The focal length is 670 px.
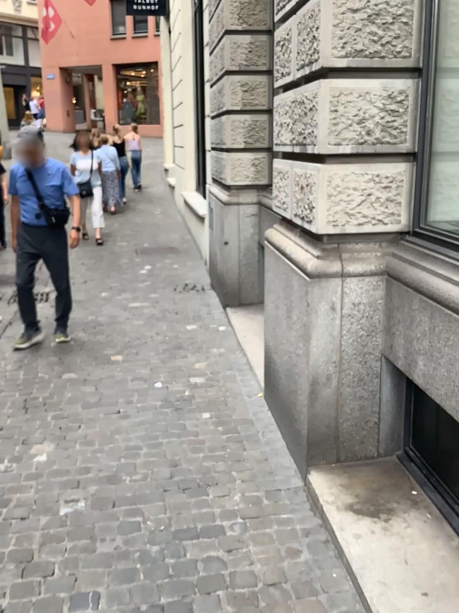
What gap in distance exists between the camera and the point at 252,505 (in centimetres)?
276

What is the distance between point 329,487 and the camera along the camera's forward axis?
2731mm

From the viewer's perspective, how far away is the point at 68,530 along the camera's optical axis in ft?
8.51

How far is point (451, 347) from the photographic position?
2.12 meters

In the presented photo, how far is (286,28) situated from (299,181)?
71cm

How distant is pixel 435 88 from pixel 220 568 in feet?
6.57

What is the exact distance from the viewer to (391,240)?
2596 millimetres

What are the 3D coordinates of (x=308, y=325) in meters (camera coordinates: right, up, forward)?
(0.33, -0.08, 2.83)

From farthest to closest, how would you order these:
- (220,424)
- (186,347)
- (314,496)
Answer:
(186,347)
(220,424)
(314,496)

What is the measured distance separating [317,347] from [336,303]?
0.64 ft

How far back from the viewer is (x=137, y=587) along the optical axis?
7.37 ft

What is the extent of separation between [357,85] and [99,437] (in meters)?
2.11

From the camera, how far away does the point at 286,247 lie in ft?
10.2

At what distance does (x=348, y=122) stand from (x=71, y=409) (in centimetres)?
225

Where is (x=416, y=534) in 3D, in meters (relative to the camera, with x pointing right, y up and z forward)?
(0.66, -0.80, 2.37)

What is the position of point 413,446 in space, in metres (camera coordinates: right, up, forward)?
(0.76, -0.58, 2.76)

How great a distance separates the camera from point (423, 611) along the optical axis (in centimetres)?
199

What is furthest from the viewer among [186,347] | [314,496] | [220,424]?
[186,347]

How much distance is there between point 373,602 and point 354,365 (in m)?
0.99

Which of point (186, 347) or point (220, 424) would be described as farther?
point (186, 347)

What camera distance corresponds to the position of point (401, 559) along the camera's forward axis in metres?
2.24
